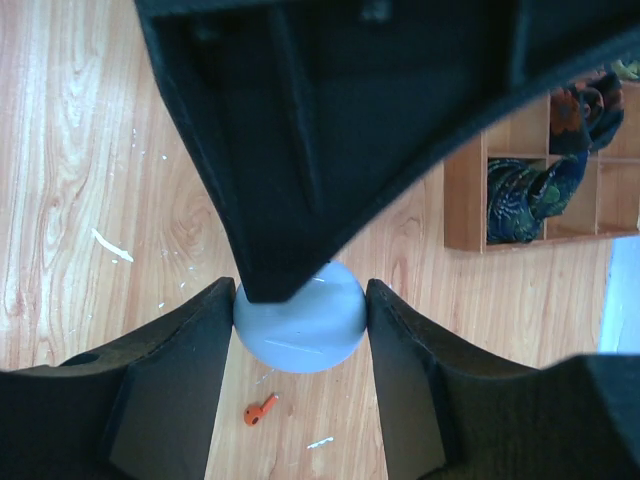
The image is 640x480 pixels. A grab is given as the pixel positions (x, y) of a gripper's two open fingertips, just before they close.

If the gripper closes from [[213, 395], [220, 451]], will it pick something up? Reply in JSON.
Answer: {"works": false, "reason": "misses"}

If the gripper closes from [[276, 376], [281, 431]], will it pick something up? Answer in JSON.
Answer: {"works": false, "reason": "slips"}

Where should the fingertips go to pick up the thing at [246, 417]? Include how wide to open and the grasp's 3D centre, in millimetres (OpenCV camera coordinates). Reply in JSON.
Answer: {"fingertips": [[254, 393], [260, 427]], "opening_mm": 31, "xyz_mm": [-50, 145, 325]}

